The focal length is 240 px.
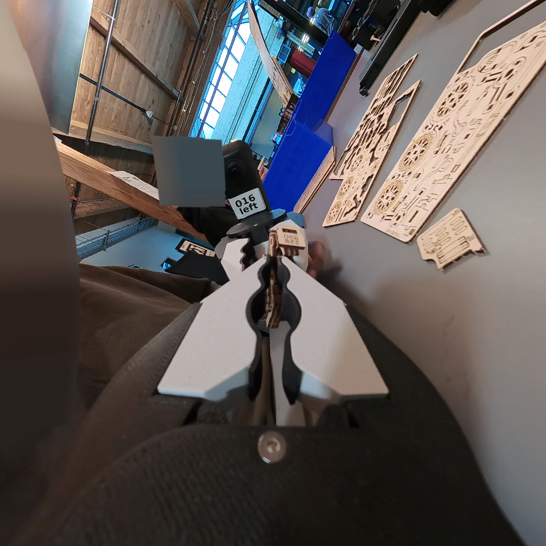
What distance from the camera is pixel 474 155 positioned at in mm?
149

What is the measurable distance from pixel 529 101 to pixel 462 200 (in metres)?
0.057

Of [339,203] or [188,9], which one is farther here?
[188,9]

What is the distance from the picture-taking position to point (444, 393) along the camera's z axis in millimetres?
105

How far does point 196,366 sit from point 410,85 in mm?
383

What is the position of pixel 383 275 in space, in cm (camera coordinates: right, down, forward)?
(8.2, 0.3, 18.1)

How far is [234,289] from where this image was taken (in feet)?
0.337

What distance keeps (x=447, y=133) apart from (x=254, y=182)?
17.8 cm

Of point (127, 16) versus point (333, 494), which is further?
point (127, 16)

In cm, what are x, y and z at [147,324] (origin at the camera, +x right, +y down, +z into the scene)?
(-15.2, 6.3, 28.9)

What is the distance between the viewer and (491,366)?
0.308 feet

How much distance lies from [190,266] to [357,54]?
3.732 feet

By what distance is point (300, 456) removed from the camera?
0.048 meters

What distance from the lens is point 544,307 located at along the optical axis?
0.087 m

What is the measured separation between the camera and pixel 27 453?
0.545ft

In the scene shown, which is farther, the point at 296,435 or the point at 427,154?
the point at 427,154

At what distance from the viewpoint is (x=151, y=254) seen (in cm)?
491.1

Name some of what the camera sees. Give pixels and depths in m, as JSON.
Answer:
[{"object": "blue bin", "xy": [307, 131], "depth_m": 0.505}]
